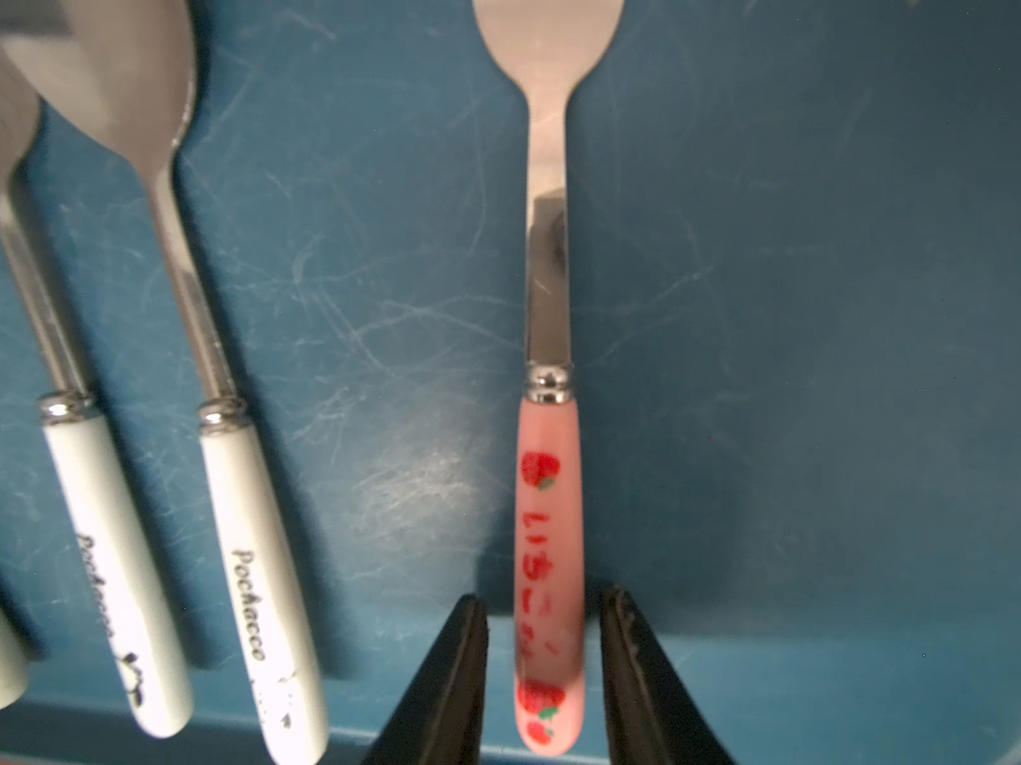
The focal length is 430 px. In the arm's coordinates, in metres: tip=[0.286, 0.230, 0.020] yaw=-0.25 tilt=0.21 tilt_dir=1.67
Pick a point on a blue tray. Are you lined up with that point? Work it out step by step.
Blue tray: at (877, 192)
Going straight down, the gripper lands at: (555, 622)
Error right in the picture ≈ 0.053 m
Error up in the picture ≈ 0.083 m
Picture right, in the arm's axes = (cos(yaw), sin(yaw)) = (cos(-0.25), sin(-0.25)) = (0.969, -0.247)
Picture up, in the arm's axes = (-sin(yaw), cos(yaw)) = (0.247, 0.969)
Move = error right × picture right + error up × picture up = 0.053 × (0.969, -0.247) + 0.083 × (0.247, 0.969) = (0.072, 0.067) m
New position = tip + move = (0.286, 0.230) + (0.072, 0.067) = (0.358, 0.297) m
Length of the move = √(0.072² + 0.067²) = 0.098 m
Lined up (within 0.02 m)? 0.098 ≥ 0.02, so no
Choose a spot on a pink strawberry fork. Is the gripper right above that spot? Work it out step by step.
Pink strawberry fork: at (545, 38)
Going straight down, the gripper lands at: (555, 622)
Error right in the picture ≈ -0.003 m
Error up in the picture ≈ 0.104 m
Picture right, in the arm's axes = (cos(yaw), sin(yaw)) = (cos(-0.25), sin(-0.25)) = (0.969, -0.247)
Picture up, in the arm's axes = (-sin(yaw), cos(yaw)) = (0.247, 0.969)
Move = error right × picture right + error up × picture up = -0.003 × (0.969, -0.247) + 0.104 × (0.247, 0.969) = (0.023, 0.102) m
New position = tip + move = (0.286, 0.230) + (0.023, 0.102) = (0.309, 0.332) m
Length of the move = √(0.023² + 0.102²) = 0.105 m
Lined up (within 0.02 m)? 0.105 ≥ 0.02, so no
